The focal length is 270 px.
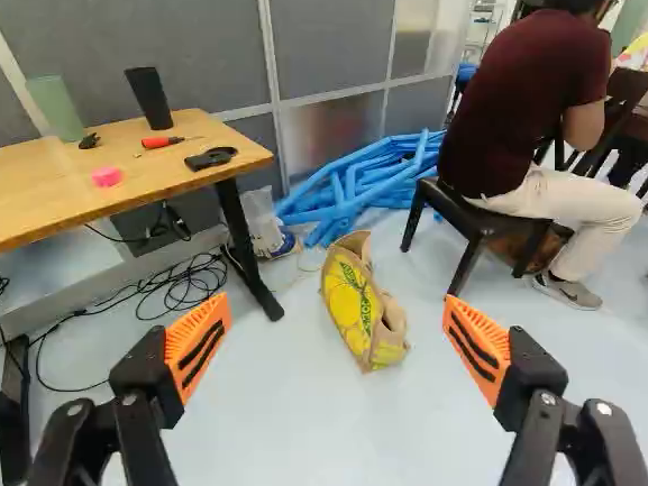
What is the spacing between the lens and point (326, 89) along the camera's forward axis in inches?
58.96

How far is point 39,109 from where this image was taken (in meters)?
0.78

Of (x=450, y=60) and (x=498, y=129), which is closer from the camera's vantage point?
(x=498, y=129)

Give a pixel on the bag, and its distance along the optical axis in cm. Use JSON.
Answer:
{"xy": [361, 312], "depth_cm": 100.3}

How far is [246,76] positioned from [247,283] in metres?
0.94

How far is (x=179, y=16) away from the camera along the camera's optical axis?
975 mm

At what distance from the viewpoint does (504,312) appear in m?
1.17

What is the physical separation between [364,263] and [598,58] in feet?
2.96

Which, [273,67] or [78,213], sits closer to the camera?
[78,213]

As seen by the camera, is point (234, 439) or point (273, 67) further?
point (273, 67)

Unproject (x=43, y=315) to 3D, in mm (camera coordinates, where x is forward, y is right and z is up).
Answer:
(1152, -1184, -308)

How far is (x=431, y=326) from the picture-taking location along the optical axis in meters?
1.13

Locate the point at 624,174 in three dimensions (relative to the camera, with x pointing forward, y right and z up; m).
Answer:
(1.610, 1.942, 0.443)

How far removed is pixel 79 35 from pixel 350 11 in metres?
1.16

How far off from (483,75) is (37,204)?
1249 millimetres

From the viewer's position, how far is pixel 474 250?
1001 mm

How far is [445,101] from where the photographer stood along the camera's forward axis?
2350mm

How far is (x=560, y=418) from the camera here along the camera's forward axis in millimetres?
94
